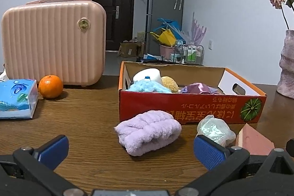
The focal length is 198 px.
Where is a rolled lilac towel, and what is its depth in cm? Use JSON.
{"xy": [148, 131], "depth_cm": 27.8}
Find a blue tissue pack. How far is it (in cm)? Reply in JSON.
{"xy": [5, 98], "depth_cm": 34.1}
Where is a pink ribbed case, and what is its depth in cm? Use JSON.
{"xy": [53, 42], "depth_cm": 48.2}
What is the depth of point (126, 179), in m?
0.25
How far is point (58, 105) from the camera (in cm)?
43.4
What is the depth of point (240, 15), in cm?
126.8
